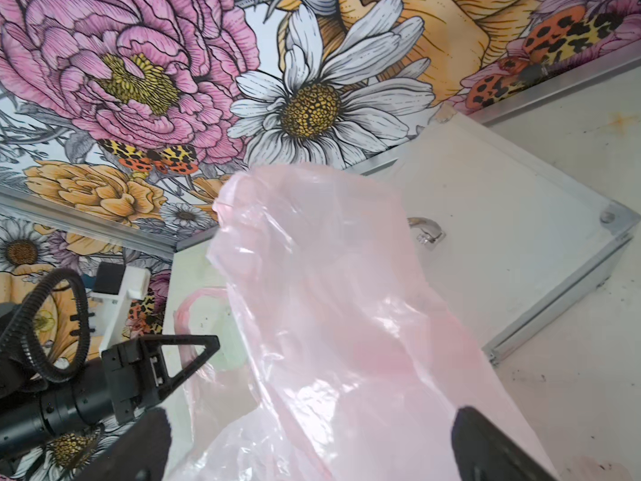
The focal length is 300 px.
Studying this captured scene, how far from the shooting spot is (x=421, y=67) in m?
0.37

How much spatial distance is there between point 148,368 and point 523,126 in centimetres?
49.1

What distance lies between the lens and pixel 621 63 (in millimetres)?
347

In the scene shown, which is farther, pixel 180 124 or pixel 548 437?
pixel 180 124

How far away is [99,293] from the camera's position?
31.3 centimetres

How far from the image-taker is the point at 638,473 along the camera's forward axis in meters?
0.26

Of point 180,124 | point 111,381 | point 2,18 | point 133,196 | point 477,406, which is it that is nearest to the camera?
point 477,406

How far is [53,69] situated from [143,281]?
0.27m

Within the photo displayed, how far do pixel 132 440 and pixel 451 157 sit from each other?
0.26 m

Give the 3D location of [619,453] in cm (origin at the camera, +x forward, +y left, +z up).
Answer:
(26.5, -26.0, -17.2)

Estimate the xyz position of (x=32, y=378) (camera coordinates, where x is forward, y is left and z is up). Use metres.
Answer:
(0.262, 0.262, -0.116)

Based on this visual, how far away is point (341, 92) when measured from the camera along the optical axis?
0.40 meters

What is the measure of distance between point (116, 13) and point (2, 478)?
0.76 metres

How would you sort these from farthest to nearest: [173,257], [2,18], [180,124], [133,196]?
1. [173,257]
2. [133,196]
3. [180,124]
4. [2,18]

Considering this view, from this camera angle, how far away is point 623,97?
333 millimetres

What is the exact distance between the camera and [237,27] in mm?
324

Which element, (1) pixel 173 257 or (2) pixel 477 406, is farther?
(1) pixel 173 257

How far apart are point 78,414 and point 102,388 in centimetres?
2.9

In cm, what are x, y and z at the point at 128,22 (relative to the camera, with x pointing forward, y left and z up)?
(31.7, 20.3, 21.5)

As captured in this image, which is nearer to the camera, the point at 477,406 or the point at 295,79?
the point at 477,406

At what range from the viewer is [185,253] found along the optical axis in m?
0.78

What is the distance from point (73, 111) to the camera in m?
0.42

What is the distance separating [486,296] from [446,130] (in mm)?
135
